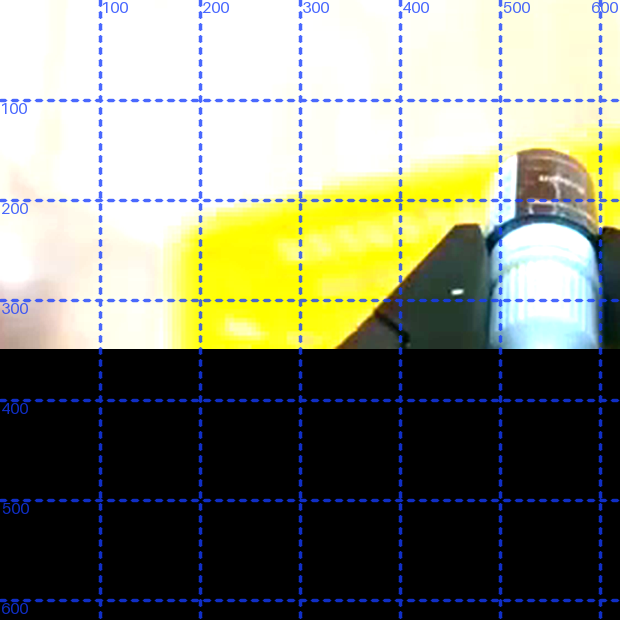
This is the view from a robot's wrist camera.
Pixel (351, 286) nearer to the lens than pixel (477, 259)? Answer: no
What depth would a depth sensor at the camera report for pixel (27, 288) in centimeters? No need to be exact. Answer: About 24 cm from the camera.
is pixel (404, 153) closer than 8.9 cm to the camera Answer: no
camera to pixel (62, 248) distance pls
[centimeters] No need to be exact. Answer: About 24 cm.
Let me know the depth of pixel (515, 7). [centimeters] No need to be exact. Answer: I'd say 22 cm.
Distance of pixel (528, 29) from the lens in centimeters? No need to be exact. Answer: About 21 cm from the camera.
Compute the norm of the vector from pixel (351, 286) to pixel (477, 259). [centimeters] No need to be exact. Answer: Close to 10 cm.
